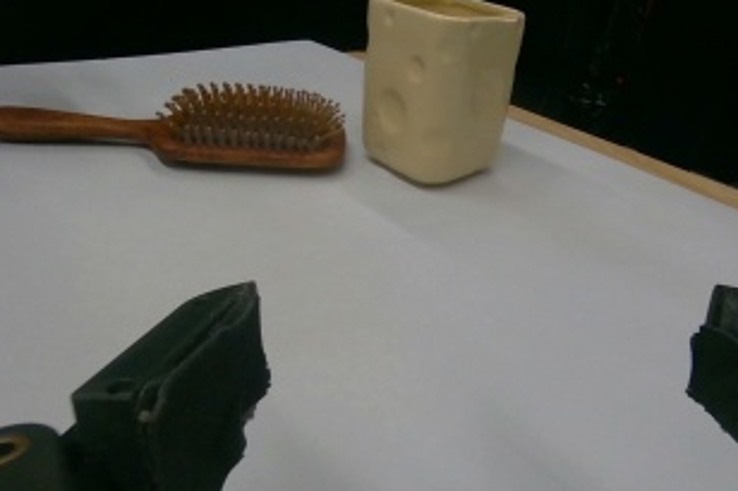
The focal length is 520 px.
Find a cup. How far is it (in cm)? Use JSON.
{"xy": [442, 37], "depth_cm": 30.2}
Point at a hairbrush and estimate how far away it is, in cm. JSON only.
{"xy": [238, 125], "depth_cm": 35.3}
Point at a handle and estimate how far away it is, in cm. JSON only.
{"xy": [13, 123], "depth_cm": 34.5}
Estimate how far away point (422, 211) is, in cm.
33.8
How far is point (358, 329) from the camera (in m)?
0.241
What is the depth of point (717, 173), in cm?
159.3
